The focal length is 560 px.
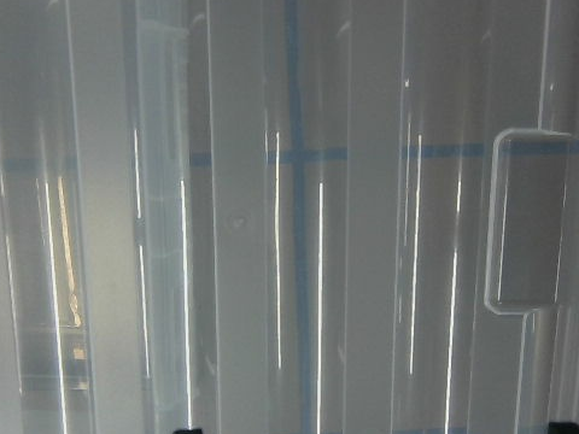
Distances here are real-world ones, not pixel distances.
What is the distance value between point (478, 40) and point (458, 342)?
23.3cm

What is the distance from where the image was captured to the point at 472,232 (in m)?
0.426

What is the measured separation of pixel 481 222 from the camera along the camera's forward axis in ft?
1.394

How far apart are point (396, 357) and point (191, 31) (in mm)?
293

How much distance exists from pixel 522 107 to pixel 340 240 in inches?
6.68

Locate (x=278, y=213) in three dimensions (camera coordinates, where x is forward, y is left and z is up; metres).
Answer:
(0.430, 0.009, 0.002)

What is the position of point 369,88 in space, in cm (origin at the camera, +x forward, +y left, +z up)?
(41.6, -6.0, 9.5)

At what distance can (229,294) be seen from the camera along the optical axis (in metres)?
0.439

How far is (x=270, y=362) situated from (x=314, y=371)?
36 millimetres

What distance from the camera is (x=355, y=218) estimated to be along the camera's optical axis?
42.9 cm

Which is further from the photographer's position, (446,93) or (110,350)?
(110,350)

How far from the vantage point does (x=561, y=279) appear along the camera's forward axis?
42.8cm

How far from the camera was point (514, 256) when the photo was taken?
16.81 inches

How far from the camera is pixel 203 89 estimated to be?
1.380ft

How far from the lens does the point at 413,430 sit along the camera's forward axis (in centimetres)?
44.9

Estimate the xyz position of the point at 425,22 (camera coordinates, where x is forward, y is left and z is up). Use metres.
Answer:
(0.408, -0.099, 0.142)

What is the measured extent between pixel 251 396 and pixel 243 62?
0.259m

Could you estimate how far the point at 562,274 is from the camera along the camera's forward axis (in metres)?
0.427

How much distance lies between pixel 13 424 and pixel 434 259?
0.360 metres
